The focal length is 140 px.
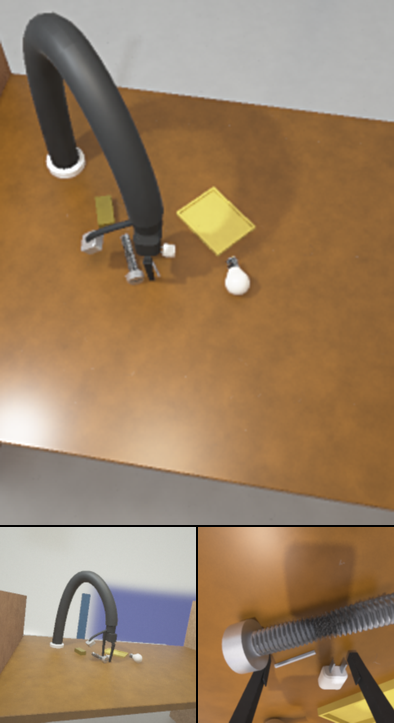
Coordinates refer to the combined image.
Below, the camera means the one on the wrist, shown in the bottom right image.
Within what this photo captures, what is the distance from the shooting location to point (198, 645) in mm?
129

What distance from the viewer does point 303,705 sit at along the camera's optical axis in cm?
21.9

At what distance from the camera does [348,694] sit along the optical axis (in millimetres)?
199

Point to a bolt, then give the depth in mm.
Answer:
[253, 644], 92 mm

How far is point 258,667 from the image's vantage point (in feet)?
0.309

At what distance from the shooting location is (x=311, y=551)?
3.19 inches

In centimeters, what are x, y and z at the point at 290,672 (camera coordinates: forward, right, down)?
(15.9, -0.7, 5.5)

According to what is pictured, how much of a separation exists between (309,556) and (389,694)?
0.745 feet

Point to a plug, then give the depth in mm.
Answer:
(333, 676), 140 mm

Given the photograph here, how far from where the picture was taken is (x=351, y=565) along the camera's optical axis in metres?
0.086

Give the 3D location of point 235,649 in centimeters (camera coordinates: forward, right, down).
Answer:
(8.4, -3.7, 1.5)

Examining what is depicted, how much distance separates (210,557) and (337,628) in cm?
8.8

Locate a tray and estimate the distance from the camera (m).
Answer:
(361, 711), 0.234 m

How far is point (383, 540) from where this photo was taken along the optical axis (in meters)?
0.077

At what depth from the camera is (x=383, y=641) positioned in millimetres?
129
